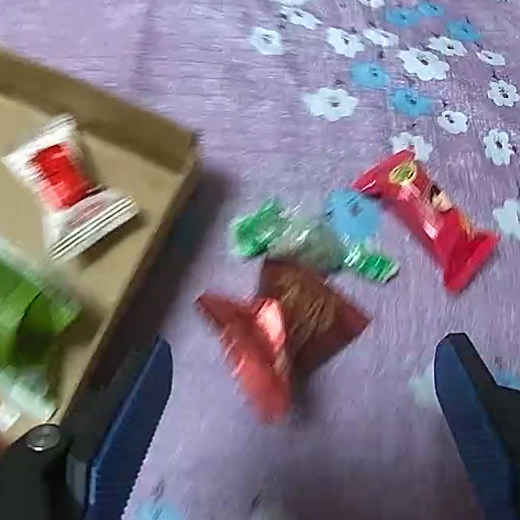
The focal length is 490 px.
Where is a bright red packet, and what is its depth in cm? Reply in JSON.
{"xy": [425, 218], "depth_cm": 20.8}
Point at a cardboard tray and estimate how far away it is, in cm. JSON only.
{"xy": [149, 253], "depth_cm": 17.8}
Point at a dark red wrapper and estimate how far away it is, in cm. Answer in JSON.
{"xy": [297, 331], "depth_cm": 17.0}
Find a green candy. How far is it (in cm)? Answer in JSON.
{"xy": [307, 241], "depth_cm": 20.0}
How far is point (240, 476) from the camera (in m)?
0.171
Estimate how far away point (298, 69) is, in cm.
25.7
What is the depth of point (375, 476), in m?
0.175
